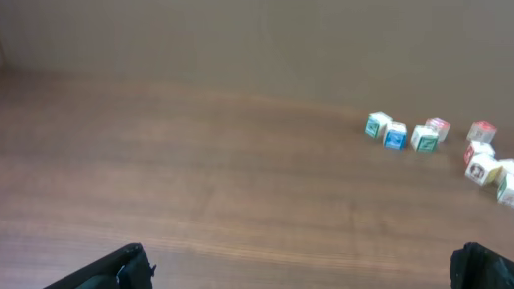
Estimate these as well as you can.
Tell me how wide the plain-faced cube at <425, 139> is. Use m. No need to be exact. approx. 0.04m
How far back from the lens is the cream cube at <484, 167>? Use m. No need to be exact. approx. 0.46m
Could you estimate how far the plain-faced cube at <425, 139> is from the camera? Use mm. approx. 515mm
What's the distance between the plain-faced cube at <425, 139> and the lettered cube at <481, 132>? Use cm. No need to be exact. approx. 13cm
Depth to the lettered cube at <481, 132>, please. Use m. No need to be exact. approx. 0.56m
